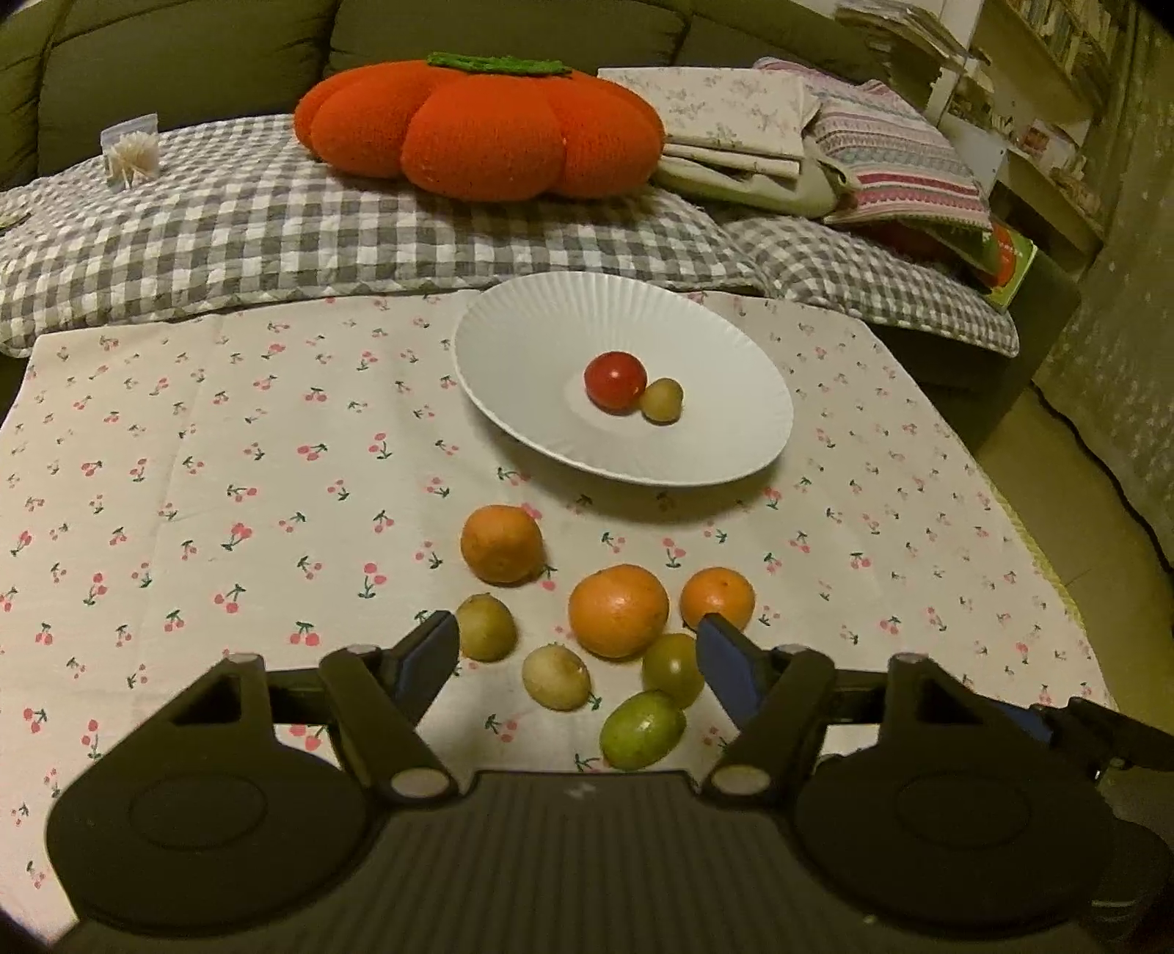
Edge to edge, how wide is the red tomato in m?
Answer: About 0.037 m
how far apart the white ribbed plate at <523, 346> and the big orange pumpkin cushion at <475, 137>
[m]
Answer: About 0.176 m
